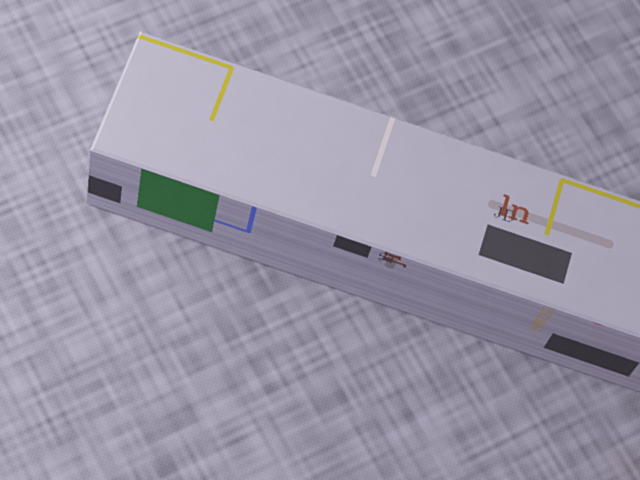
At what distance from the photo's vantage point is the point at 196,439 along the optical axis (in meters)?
0.583

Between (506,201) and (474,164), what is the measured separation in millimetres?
15

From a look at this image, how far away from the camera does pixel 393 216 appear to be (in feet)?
1.913

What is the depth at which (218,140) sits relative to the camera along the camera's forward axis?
1.922ft

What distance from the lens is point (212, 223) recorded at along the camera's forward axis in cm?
59.7

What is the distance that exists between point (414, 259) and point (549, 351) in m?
0.058

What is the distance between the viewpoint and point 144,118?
58.6 cm

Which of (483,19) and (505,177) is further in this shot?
(483,19)

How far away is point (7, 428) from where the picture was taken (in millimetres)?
577

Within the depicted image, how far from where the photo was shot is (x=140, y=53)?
23.43 inches

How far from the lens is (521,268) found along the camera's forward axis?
0.582 metres

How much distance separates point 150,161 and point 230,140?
2.6 cm

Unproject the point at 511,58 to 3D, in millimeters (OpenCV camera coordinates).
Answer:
(65, -62, 658)

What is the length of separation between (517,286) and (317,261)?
0.064 metres

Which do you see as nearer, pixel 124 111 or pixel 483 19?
pixel 124 111

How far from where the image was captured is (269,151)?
58.7 cm

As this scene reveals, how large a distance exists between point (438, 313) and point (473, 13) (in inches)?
4.66

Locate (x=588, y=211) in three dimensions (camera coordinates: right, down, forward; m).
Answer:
(0.083, -0.009, 0.593)

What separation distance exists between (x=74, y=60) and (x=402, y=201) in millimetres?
126

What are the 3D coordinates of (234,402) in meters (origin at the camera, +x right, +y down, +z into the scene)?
(-0.026, 0.050, 0.590)
